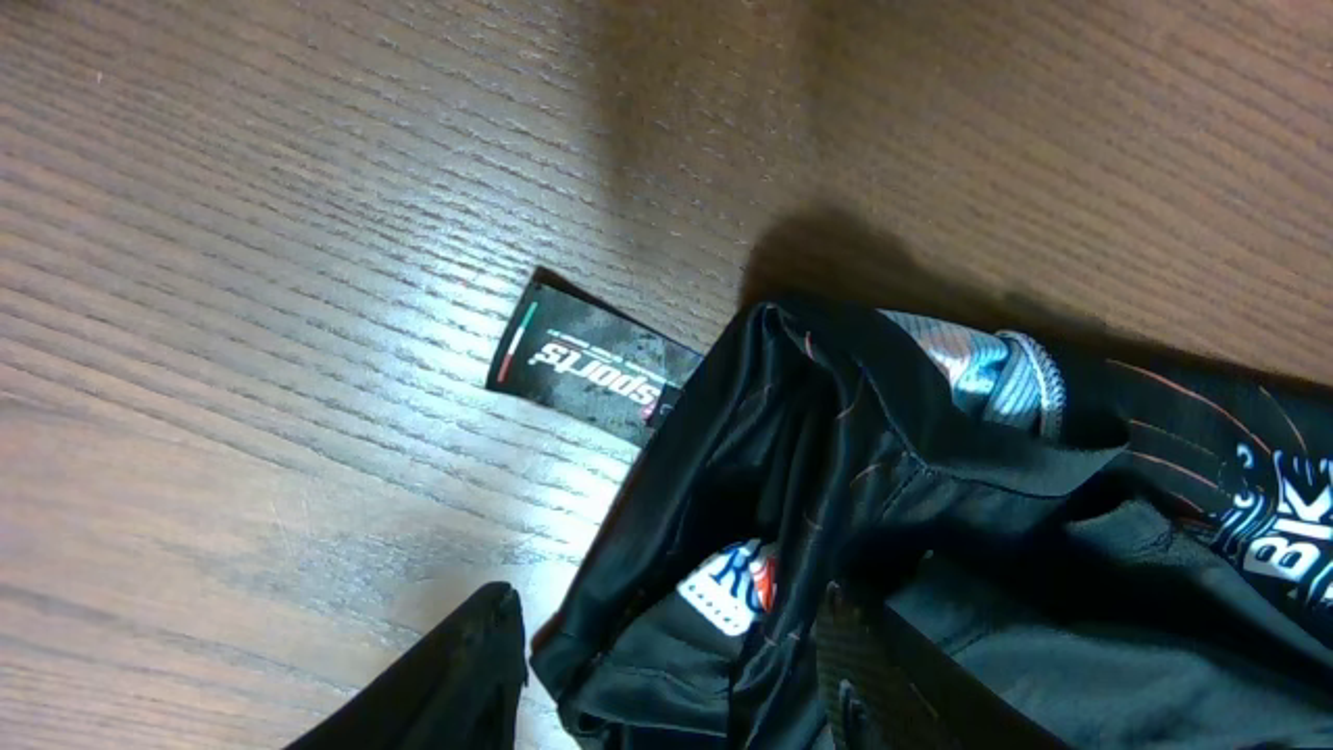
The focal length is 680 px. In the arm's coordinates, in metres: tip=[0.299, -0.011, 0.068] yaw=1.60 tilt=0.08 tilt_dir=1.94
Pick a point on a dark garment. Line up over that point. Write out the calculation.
Dark garment: at (1094, 553)
Where the gripper would land: (645, 376)
Offset right in the image ≈ 0.124 m
Offset up in the image ≈ -0.052 m
Image right, in the arm's axes = (cos(yaw), sin(yaw)) = (cos(1.60), sin(1.60)) = (-0.029, 1.000)
Image up, in the arm's axes = (-sin(yaw), cos(yaw)) = (-1.000, -0.029)
Move = offset right × image right + offset up × image up = 0.124 × (-0.029, 1.000) + (-0.052) × (-1.000, -0.029) = (0.048, 0.126) m
New position = tip + move = (0.299, -0.011) + (0.048, 0.126) = (0.347, 0.115) m
Distance to move = √(0.048² + 0.126²) = 0.135 m
Lined up before moving (within 0.02 m)? 0.135 ≥ 0.02, so no
